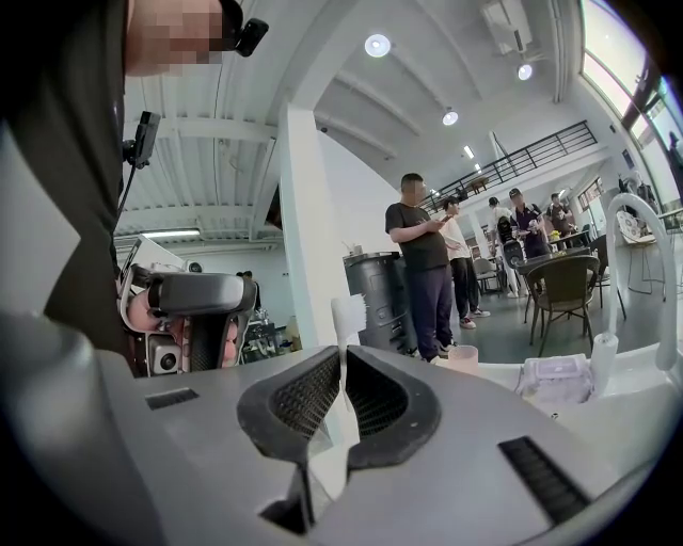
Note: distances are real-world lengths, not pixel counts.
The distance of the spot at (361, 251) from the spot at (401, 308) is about 2.1 feet.
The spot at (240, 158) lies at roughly 5.1 feet from the camera.
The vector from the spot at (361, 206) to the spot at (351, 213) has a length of 1.0 feet.
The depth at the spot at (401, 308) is 4.2 feet.
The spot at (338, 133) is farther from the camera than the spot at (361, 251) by 9.3 feet.
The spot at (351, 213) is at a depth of 6.3 feet.
